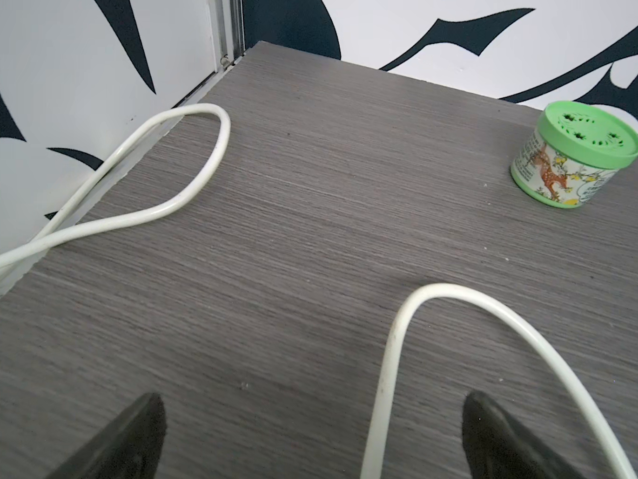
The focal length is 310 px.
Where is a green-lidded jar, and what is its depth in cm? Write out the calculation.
Location: (582, 144)
Endpoints: (547, 204), (604, 111)
Span in the image = √((604 - 547)² + (204 - 111)²) = 109 px
Real span ≈ 8.3 cm
Depth = focal length × real span / span in the image = 310 × 8.3 / 109 = 23.6 cm
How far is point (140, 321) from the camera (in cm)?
16.4
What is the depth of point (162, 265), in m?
0.186
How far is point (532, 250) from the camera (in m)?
0.223
